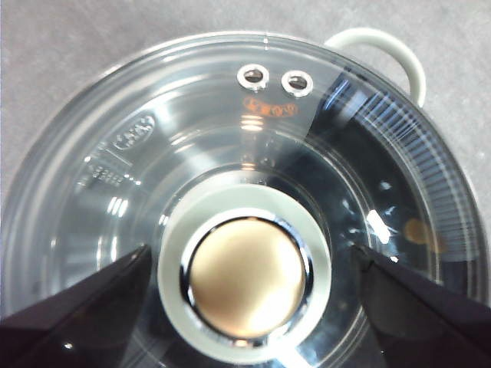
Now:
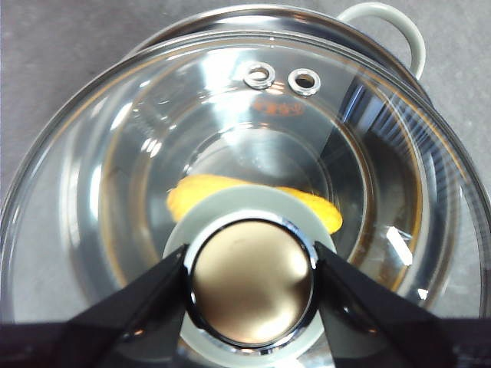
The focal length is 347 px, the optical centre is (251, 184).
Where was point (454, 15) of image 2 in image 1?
[455, 39]
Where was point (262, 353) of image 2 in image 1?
moved
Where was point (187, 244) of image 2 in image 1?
moved
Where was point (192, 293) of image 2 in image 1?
moved
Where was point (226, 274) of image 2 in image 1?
moved
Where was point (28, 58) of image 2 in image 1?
[0, 103]
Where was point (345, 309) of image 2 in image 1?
on the gripper
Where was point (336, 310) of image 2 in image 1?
on the gripper
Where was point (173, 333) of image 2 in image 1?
on the gripper
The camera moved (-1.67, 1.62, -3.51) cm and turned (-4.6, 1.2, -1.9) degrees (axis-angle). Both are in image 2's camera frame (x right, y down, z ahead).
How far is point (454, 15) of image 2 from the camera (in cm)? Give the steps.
Same point in image 1: (455, 39)
Lens distortion: small
Without the rotation = (455, 39) rotated by (4.6, -1.2, 1.9) degrees = (458, 14)
Parallax in x = 458 - 454 = 4 px, too small to triangulate
Depth by eye ≈ 37.8 cm
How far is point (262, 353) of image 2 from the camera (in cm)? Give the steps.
Same point in image 1: it moved, so can't triangulate
Depth by eye ≈ 10.6 cm
